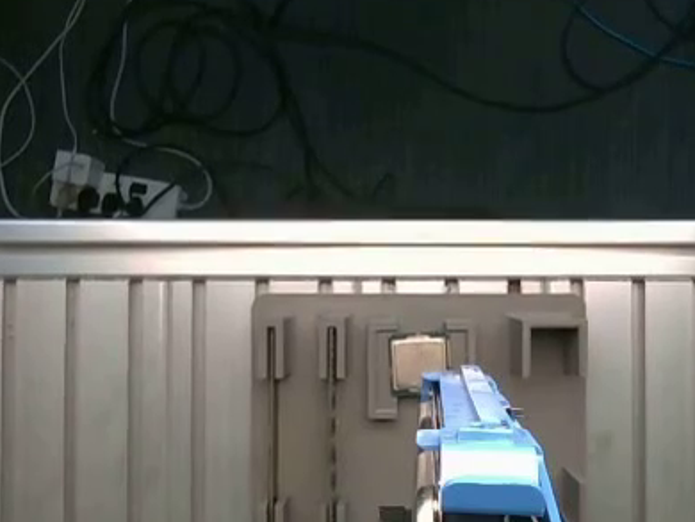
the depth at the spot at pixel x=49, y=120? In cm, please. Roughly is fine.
134

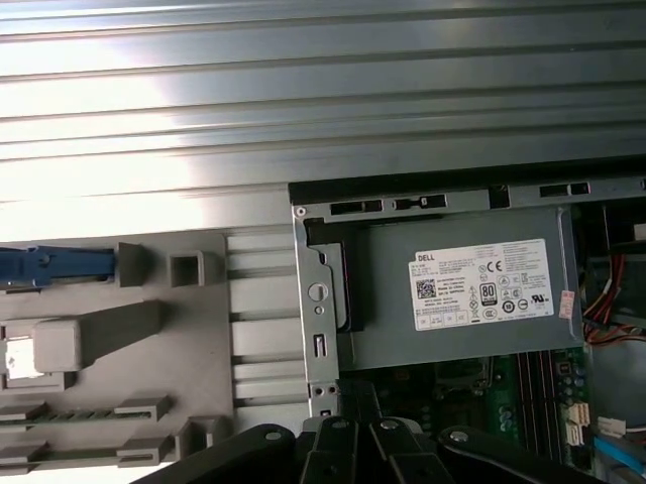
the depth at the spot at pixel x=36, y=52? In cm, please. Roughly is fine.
38

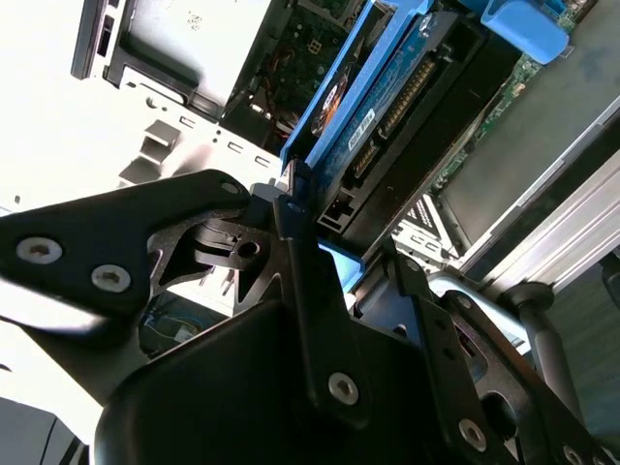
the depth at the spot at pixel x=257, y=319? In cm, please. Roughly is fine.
8

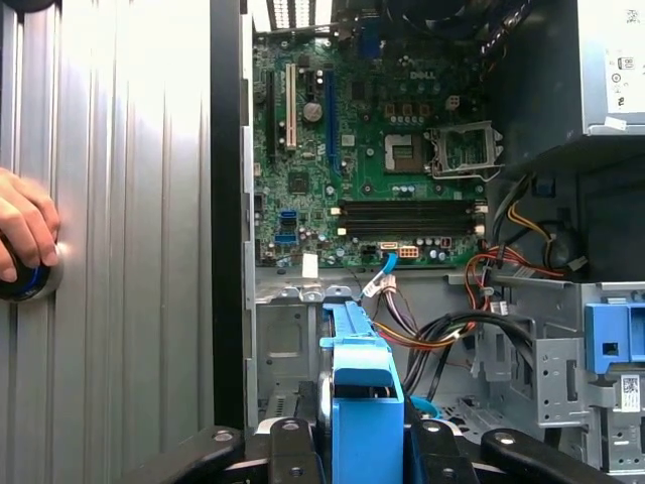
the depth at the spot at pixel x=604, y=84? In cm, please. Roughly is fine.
28

